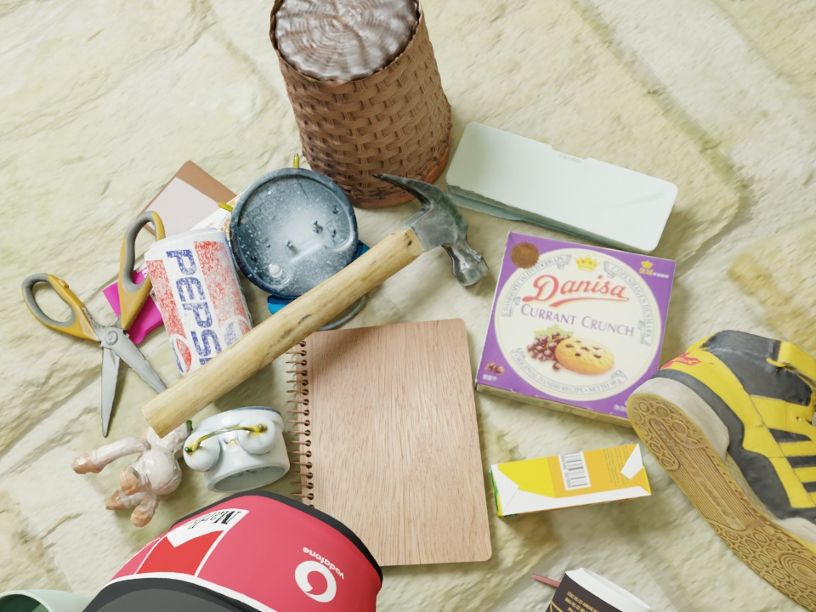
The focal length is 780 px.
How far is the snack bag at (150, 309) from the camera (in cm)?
77.1
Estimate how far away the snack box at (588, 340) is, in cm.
68.3
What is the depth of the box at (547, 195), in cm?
71.7
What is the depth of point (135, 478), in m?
0.67
